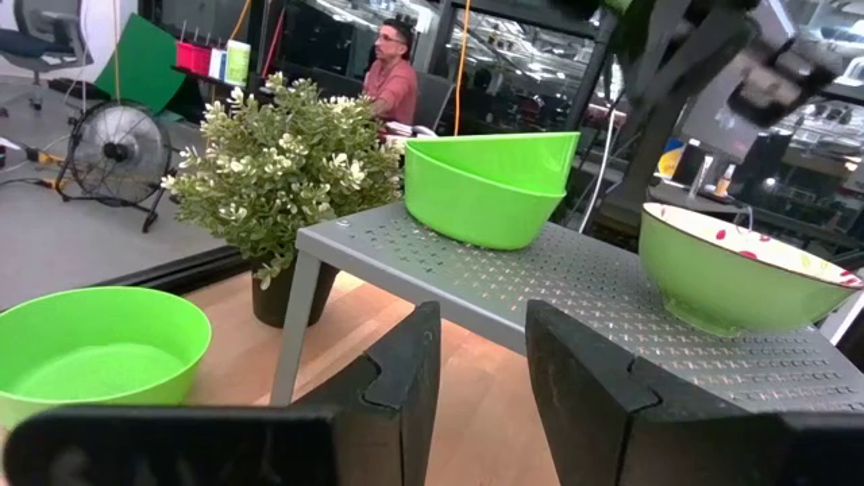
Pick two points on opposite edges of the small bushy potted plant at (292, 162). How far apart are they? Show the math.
Actual size ≈ 14.8 cm
Opposite edges: (223, 238), (351, 99)
Size in the image = sqrt((351 - 223)^2 + (238 - 99)^2) = 189 px
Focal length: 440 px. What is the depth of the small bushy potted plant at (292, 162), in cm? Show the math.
Depth = focal length * actual size / size in the image = 440 * 14.8 / 189 = 34.5 cm
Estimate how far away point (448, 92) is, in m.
2.32
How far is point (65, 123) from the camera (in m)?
3.26
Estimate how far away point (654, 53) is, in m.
0.26
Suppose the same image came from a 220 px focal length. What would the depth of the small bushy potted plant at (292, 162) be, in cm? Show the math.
Depth = focal length * actual size / size in the image = 220 * 14.8 / 189 = 17.2 cm
